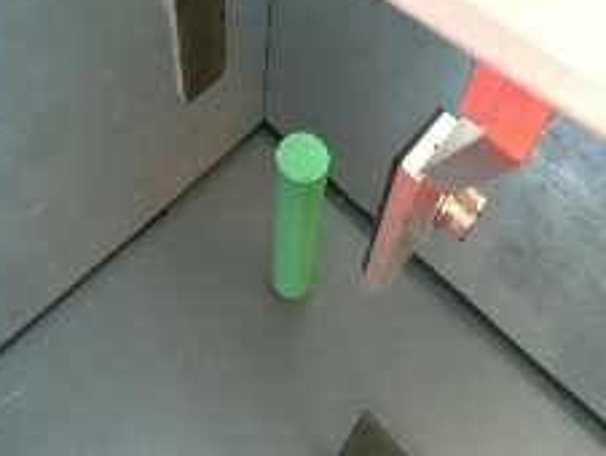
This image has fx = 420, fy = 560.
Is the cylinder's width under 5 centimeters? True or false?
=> True.
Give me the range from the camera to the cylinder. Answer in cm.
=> 25.7 centimeters.
